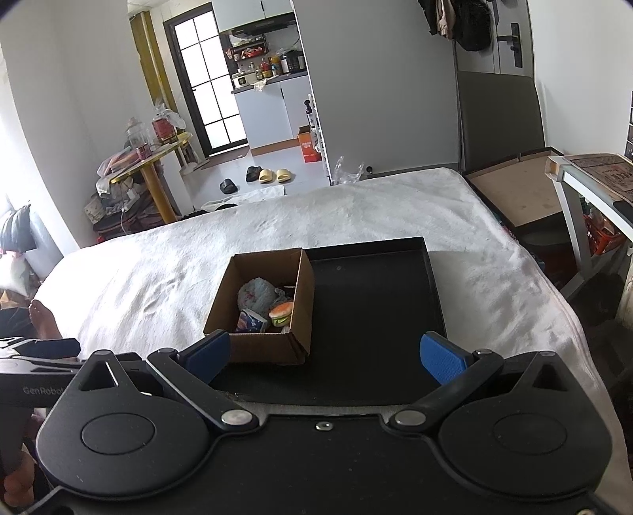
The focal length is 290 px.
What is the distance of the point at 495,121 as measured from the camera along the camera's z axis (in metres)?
0.790

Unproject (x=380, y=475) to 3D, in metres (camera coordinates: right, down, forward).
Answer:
(0.010, 0.037, 0.041)

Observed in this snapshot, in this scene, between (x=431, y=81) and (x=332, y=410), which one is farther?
(x=431, y=81)

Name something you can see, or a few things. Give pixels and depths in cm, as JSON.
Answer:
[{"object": "grey-blue plush ball", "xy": [256, 294], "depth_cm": 49.4}, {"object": "black tray", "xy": [372, 300], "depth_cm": 51.5}, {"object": "brown cardboard box", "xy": [260, 349], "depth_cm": 41.3}, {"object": "burger toy", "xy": [282, 312], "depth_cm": 44.3}, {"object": "small blue-and-white pack", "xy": [250, 321], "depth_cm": 45.2}]

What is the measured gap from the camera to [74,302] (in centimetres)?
73.2

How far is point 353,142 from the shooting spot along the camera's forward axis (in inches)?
65.15

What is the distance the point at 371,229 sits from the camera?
0.698 metres

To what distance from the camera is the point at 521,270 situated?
1.529ft

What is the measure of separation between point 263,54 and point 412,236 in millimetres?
2788

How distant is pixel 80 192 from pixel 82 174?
115mm

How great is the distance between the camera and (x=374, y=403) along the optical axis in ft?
1.206

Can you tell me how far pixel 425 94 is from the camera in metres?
1.460

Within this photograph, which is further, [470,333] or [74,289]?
[74,289]

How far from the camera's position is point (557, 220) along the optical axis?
548 mm

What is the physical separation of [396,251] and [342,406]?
33.2 cm

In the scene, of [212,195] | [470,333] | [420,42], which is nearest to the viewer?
[470,333]

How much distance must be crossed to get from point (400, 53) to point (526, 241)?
1.340 m

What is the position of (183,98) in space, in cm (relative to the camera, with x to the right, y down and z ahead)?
(-156.5, -180.7, 264.8)
